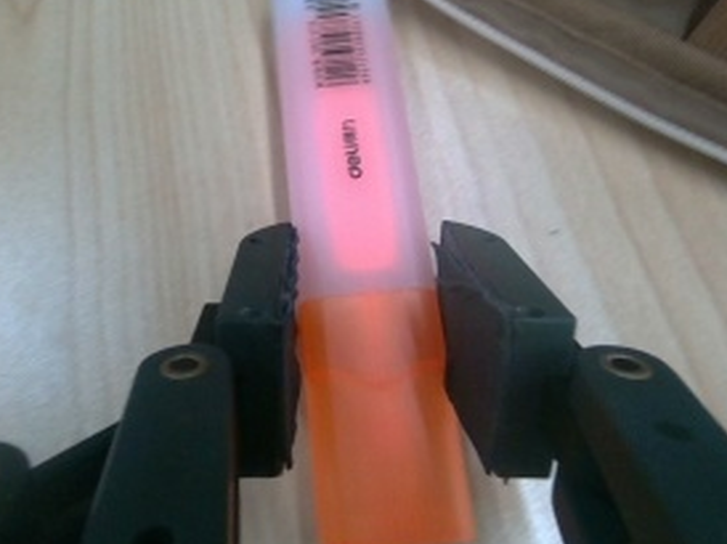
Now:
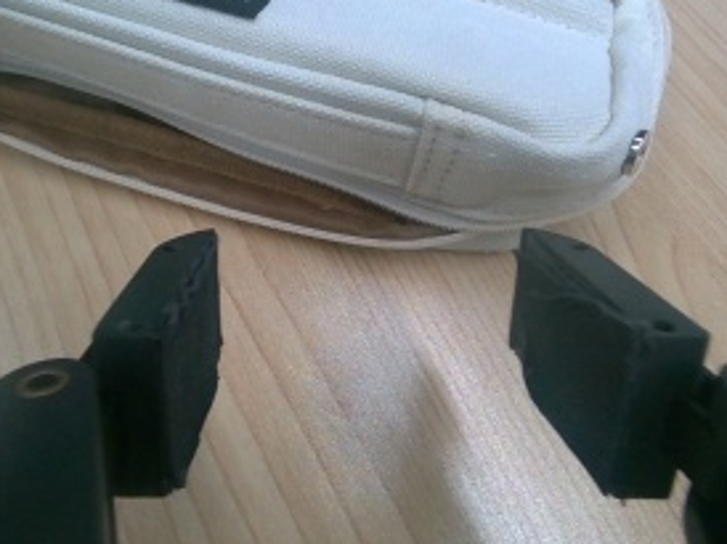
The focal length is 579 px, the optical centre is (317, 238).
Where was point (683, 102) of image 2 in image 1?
out of view
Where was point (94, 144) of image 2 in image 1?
[477, 5]
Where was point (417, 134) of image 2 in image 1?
out of view
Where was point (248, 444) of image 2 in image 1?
hidden
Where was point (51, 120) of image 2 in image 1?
out of view
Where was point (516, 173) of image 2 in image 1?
out of view
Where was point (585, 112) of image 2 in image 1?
out of view
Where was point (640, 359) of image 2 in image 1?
on the gripper
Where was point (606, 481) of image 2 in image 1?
on the gripper
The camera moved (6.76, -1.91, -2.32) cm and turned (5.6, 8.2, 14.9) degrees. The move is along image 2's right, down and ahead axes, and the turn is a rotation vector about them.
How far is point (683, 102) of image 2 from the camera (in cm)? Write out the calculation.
Same point in image 1: out of view, so can't triangulate
Depth ≈ 17.7 cm
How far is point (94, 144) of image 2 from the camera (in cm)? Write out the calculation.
Same point in image 1: (477, 5)
Lens distortion: small
Corrected for the turn = (477, 5) rotated by (-5.6, -8.2, -14.9) degrees = (334, 51)
Shift in x = 334 − 94 = 240 px
Pixels from centre = 334 − 317 = 17 px
Depth = (focal length × move right − pixels from centre × move ahead) / shift = (579 × 6.76 − 17 × (-2.32)) / 240 = (3914.04 − (-39.44)) / 240 = 3953.48 / 240 = 16.5 cm
